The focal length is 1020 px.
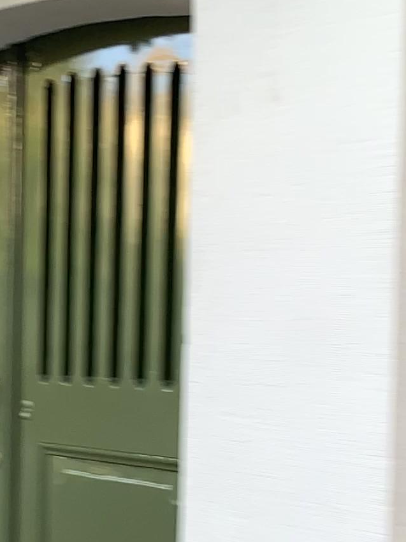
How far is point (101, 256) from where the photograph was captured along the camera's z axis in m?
2.39

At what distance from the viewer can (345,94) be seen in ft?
5.55

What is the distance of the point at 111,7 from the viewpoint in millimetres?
2158

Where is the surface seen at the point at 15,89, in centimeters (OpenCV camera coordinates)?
(-48, -47, 264)

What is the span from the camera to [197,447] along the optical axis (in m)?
1.86

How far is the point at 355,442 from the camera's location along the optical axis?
1.63m

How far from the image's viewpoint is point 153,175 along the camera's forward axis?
2.29 metres

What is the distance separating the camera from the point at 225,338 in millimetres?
1835

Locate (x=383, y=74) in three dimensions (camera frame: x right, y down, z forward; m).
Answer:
(0.27, -0.30, 1.64)

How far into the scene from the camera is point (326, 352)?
1681 millimetres

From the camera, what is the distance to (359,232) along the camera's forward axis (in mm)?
1654

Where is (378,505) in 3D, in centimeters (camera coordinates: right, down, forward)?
(27, 36, 158)
